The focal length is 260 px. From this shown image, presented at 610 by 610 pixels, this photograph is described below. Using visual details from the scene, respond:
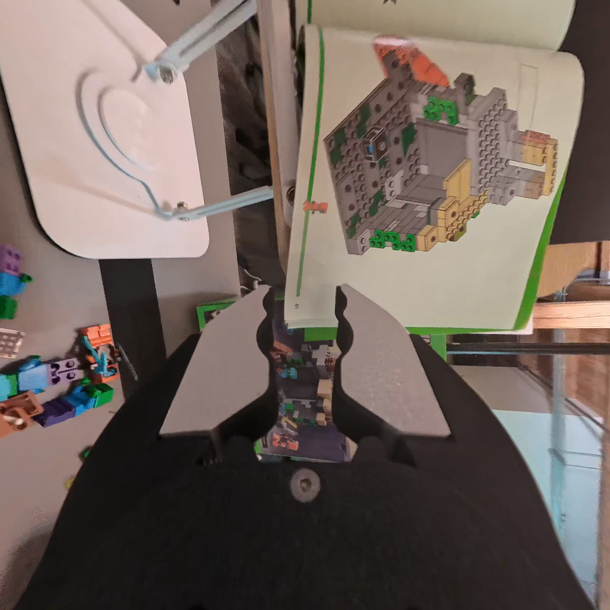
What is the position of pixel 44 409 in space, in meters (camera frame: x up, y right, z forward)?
(-0.067, -0.169, 0.166)

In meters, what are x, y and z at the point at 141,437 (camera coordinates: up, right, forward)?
(-0.032, -0.039, 0.061)

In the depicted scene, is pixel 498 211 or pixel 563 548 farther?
pixel 563 548

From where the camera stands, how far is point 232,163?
158.4cm

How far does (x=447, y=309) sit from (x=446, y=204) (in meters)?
0.07

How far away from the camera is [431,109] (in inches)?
5.53

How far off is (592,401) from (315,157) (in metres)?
5.27

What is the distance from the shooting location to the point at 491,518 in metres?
0.05

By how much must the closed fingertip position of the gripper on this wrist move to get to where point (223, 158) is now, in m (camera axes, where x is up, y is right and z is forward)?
(0.202, -0.117, 0.223)

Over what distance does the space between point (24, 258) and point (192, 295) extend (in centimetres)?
14.5

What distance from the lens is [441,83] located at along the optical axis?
0.14m

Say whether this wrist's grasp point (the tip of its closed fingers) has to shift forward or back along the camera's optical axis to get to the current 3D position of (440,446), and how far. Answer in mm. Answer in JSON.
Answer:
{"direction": "back", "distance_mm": 85}

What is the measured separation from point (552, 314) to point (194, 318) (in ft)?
9.18

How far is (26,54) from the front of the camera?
0.17 metres

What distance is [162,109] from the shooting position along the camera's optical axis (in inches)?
10.43

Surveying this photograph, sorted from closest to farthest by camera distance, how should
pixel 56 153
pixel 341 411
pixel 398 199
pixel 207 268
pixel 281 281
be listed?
pixel 341 411
pixel 398 199
pixel 56 153
pixel 207 268
pixel 281 281

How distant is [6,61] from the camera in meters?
0.16

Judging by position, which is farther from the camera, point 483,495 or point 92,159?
point 92,159

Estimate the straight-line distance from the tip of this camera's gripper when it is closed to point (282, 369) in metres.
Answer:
0.17

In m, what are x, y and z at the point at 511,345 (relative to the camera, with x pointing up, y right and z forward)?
(-0.177, 0.895, 1.107)

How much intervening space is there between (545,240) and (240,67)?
2.29 meters

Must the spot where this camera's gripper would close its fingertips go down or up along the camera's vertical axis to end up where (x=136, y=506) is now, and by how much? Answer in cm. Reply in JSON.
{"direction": "down", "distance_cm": 4.5}

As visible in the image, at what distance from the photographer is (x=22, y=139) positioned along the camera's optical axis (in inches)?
6.47

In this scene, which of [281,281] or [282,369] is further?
[281,281]

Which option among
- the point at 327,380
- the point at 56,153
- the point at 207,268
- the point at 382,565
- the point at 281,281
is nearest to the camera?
the point at 382,565

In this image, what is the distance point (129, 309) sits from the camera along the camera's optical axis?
0.23 metres

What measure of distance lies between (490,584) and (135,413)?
0.257ft
